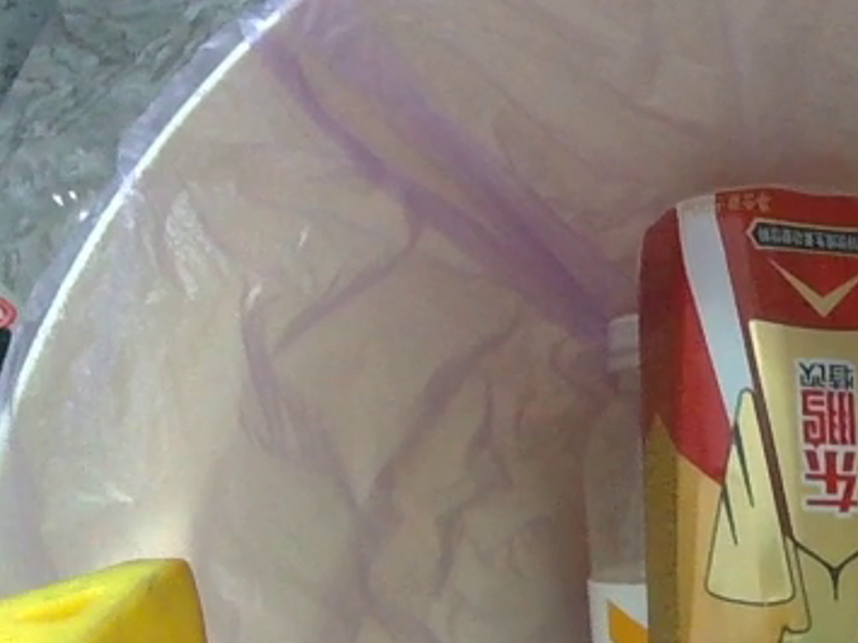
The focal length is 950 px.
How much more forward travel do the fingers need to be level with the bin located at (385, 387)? Roughly 14.8 cm.
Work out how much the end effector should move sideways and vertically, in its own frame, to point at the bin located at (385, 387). 4.7 cm left, 7.4 cm down.
